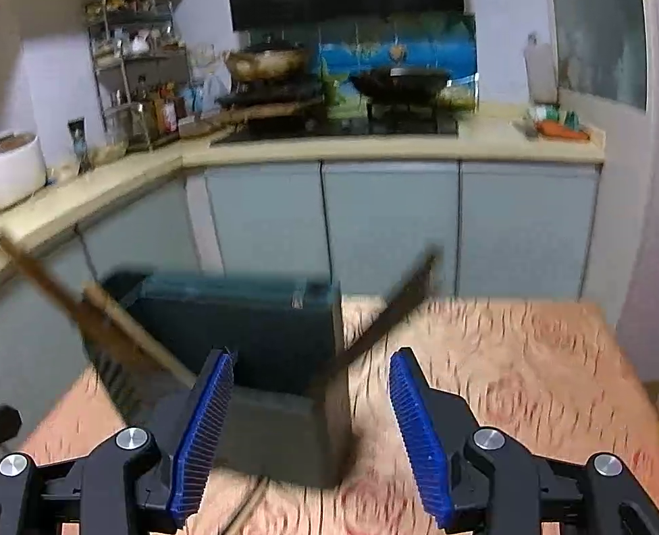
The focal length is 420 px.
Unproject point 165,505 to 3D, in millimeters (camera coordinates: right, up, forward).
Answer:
(-30, -44, 63)

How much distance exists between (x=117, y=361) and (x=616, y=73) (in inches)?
43.41

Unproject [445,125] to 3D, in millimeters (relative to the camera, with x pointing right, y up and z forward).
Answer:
(351, 425, 1168)

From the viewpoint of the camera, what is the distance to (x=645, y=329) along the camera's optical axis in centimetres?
76.2

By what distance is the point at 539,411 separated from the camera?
354mm

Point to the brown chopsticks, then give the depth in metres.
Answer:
[92, 310], 0.256 metres

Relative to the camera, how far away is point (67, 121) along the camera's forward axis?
44.32 inches

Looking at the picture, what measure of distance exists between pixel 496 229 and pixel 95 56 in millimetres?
1439

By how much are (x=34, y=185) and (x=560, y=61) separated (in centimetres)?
176.0

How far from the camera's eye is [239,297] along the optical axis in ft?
0.930

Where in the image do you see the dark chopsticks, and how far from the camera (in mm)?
(383, 316), 188 mm

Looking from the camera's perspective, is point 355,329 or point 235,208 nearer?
point 355,329

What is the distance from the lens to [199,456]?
3.30 inches

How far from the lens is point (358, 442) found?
1.165 ft

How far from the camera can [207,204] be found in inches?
48.83

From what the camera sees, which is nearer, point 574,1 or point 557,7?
point 574,1

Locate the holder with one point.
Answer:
(261, 349)

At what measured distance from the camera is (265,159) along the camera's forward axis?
112.5 cm

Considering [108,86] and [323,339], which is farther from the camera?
[108,86]

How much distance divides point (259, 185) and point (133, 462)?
3.731ft
